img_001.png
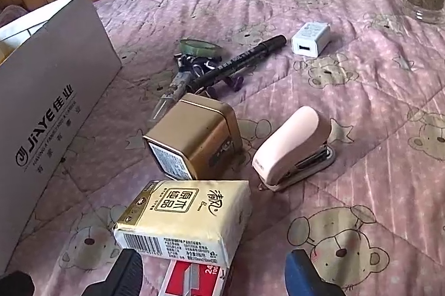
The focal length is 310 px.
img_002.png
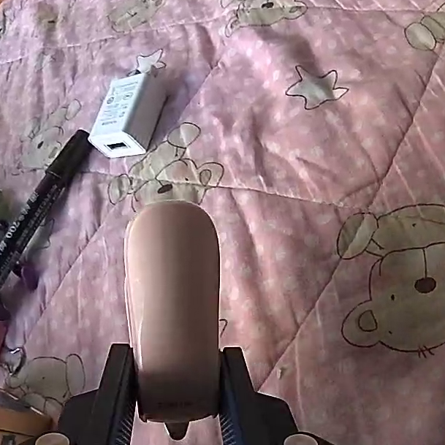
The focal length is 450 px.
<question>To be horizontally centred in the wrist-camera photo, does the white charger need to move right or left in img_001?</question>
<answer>left</answer>
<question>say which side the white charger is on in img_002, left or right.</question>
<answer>left</answer>
